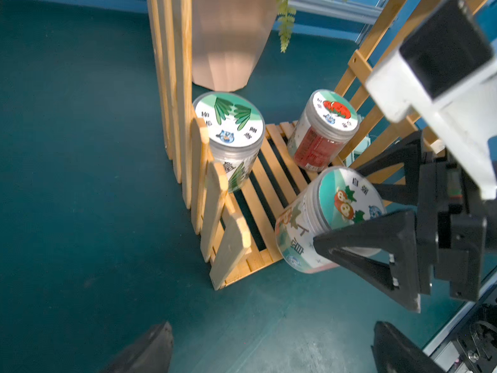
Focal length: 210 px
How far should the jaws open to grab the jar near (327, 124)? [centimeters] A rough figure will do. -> Looks like 7 centimetres.
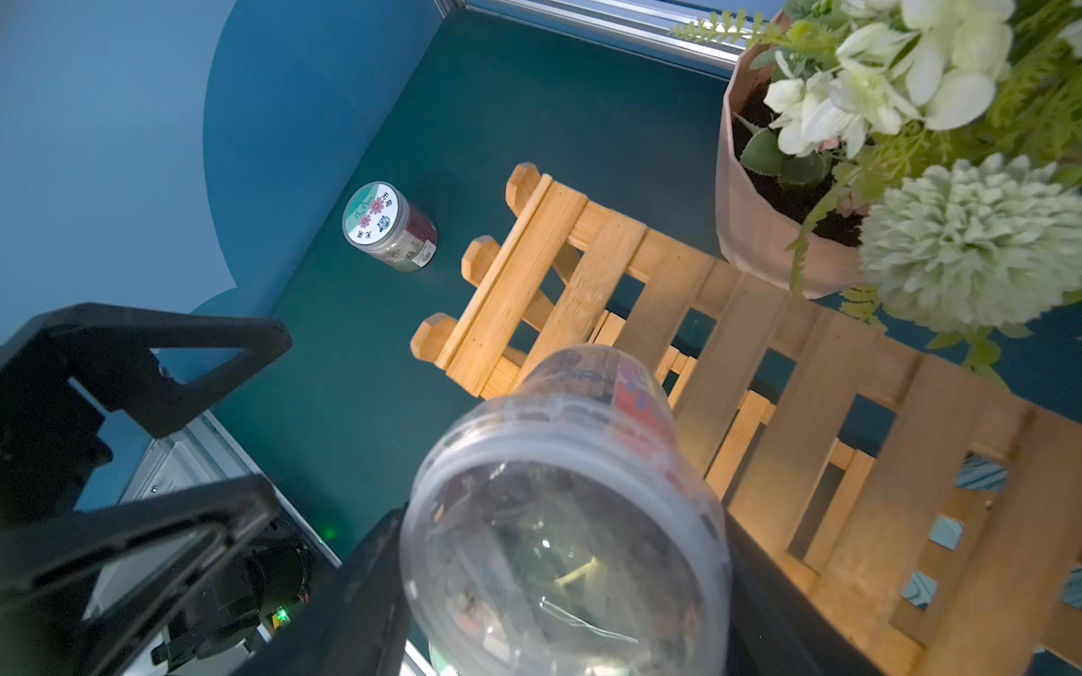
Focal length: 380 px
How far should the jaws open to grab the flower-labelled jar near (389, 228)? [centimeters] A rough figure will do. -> Looks like 8 centimetres.
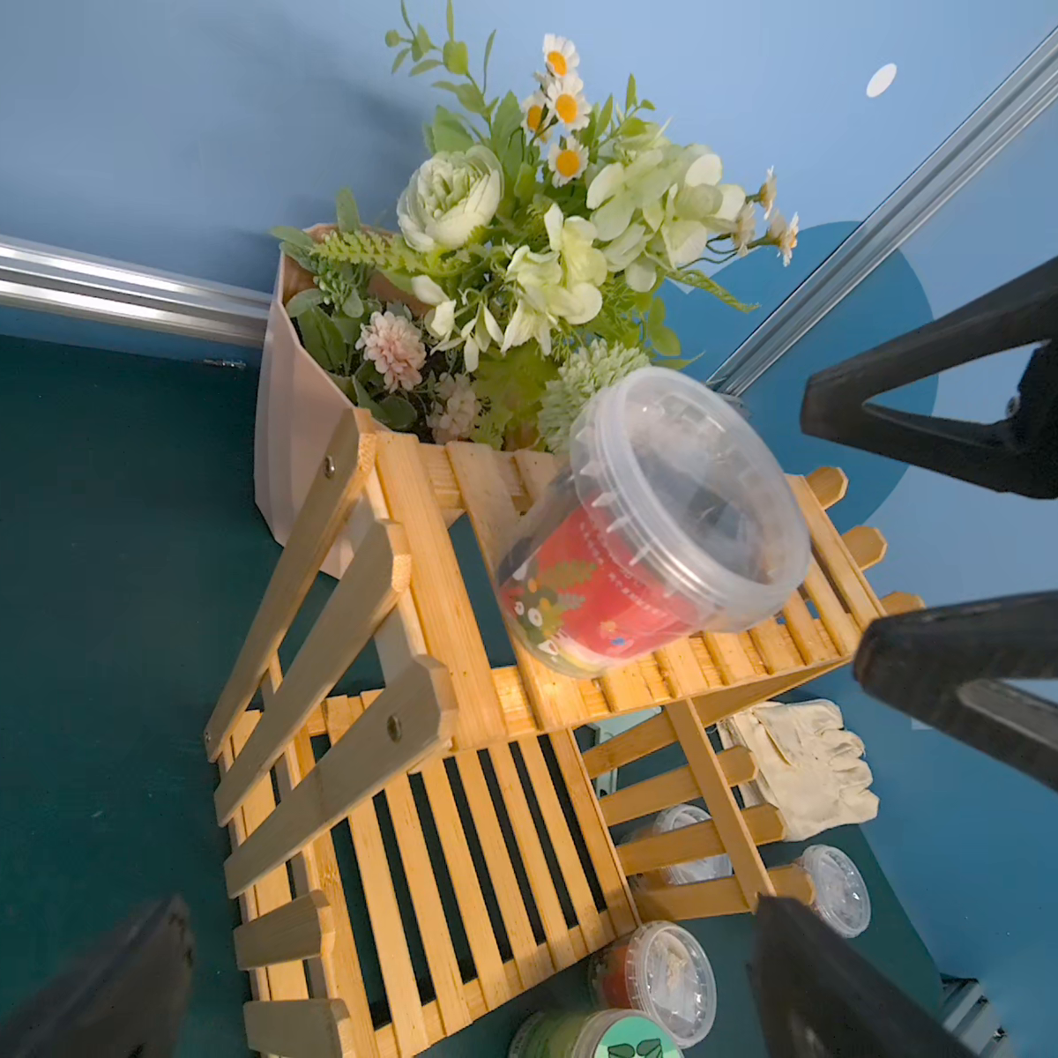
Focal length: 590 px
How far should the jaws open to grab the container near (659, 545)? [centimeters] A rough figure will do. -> Looks like 5 centimetres.
